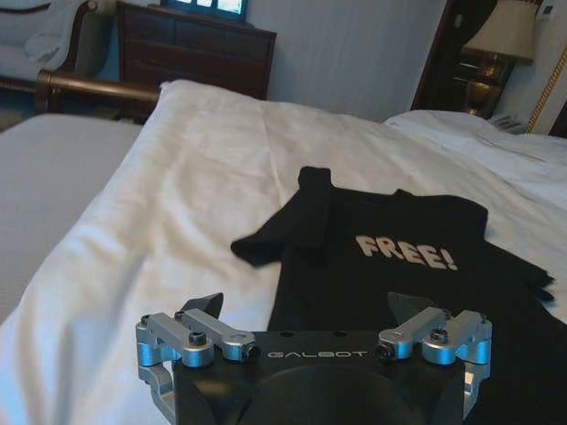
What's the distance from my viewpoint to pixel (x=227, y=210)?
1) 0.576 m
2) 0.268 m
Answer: 1) 0.576 m
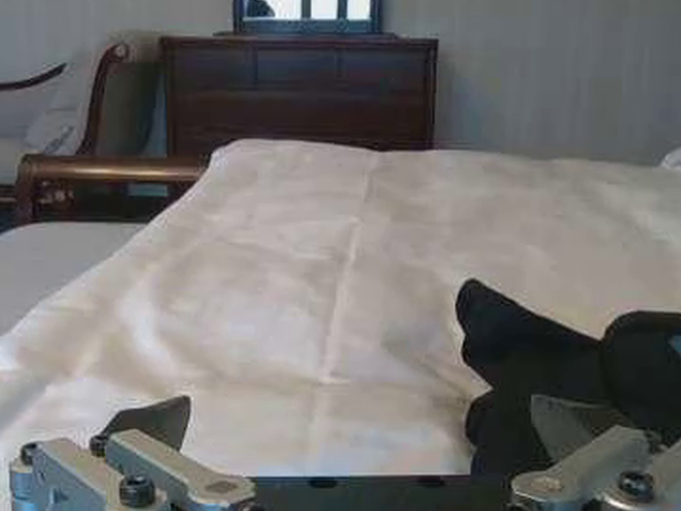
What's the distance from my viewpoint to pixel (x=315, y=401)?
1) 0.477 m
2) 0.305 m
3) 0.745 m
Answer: 1) 0.477 m
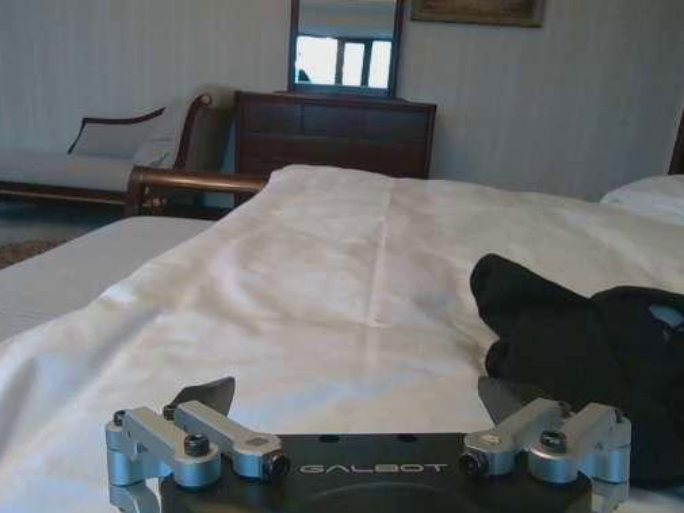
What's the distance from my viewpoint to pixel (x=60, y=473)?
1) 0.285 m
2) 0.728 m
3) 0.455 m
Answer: 1) 0.285 m
